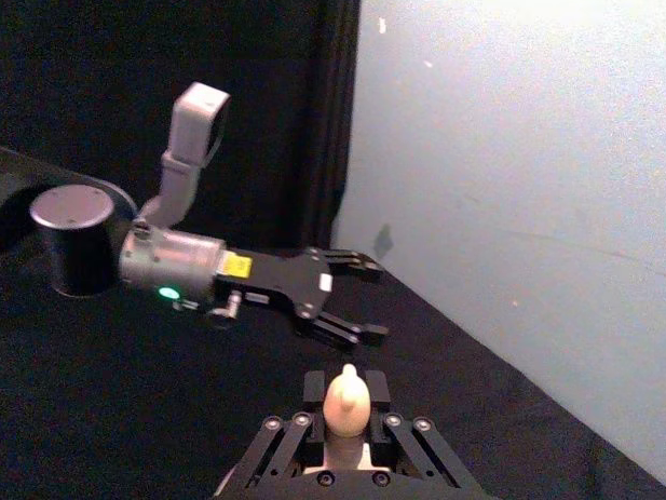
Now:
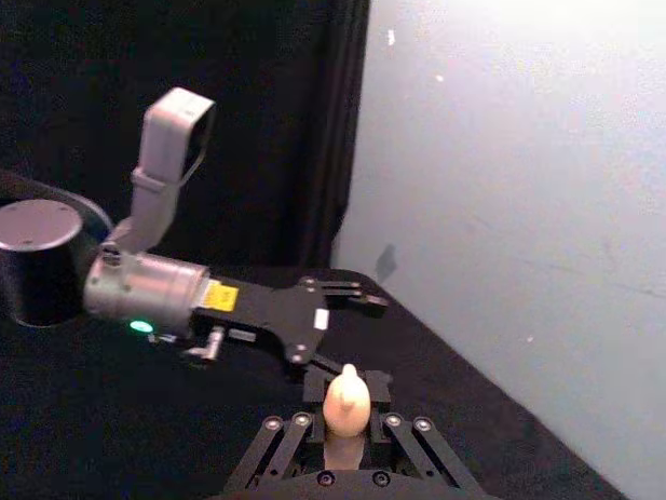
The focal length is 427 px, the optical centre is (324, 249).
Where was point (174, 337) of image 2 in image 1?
[194, 304]
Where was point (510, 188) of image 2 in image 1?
[495, 166]
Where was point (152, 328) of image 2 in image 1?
[179, 294]
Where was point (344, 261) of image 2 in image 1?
[344, 243]
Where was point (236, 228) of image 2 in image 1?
[240, 214]
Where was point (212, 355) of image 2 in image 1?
[232, 314]
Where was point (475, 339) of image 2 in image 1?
[467, 307]
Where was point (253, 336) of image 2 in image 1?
[266, 298]
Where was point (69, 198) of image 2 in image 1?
[97, 183]
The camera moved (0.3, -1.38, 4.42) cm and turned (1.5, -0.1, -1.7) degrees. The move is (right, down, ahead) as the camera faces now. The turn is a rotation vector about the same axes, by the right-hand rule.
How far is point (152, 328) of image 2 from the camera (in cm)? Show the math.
Same point in image 1: (179, 294)
Lens distortion: small
With the camera's turn undone = (179, 294) rotated by (-1.5, 0.1, 1.7) degrees = (178, 301)
Disparity in y = 301 - 328 = -27 px
Pixels from centre = 301 - 249 = 52 px
Depth = (focal length * move down - pixels from centre * move ahead) / disparity = (427 * (-1.38) - 52 * 4.42) / (-27) = (-589.26 - 229.84) / (-27) = -819.1 / (-27) = 30.3 cm
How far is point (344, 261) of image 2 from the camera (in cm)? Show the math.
Same point in image 1: (344, 243)
Lens distortion: small
With the camera's turn undone = (344, 243) rotated by (-1.5, 0.1, 1.7) degrees = (345, 255)
Disparity in y = 255 - 261 = -6 px, too small to triangulate
Estimated depth ~ 95.4 cm
